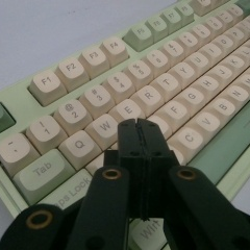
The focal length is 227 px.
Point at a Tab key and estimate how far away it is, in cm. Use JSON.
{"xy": [44, 172], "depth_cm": 11.5}
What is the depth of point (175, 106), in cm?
14.7
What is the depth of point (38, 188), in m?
0.11
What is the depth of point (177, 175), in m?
0.07
